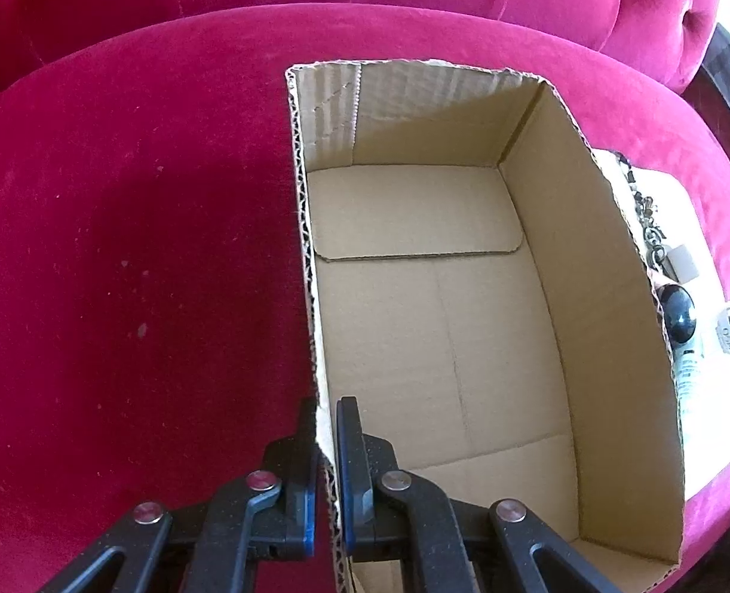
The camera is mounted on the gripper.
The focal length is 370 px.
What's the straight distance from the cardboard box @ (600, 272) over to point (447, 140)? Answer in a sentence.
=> It comes to 9.5 cm.
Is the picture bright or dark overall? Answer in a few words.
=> Fairly bright
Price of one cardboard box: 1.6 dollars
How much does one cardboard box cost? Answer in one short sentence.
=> One cardboard box costs 1.6 dollars.
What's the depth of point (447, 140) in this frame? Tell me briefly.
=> Estimated at 16.8 cm.
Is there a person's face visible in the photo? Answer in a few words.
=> No, there isn't.
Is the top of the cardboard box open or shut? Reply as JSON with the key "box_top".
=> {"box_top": "open"}
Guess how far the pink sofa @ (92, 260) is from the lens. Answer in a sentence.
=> I'd estimate 14.8 cm.
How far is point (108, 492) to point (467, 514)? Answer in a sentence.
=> That's roughly 14.2 cm.
